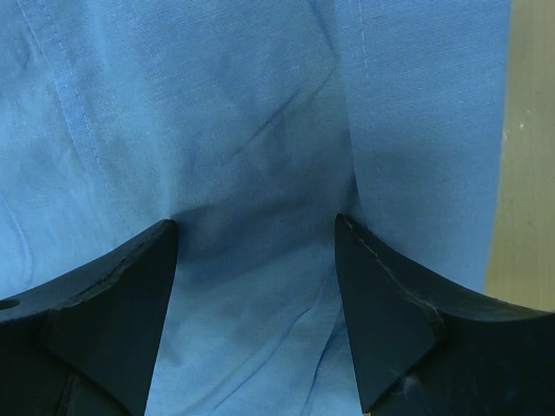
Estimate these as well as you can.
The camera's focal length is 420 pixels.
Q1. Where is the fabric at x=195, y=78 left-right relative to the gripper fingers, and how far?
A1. 0.7 inches to the left

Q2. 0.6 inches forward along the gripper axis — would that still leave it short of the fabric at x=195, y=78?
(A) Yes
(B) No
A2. A

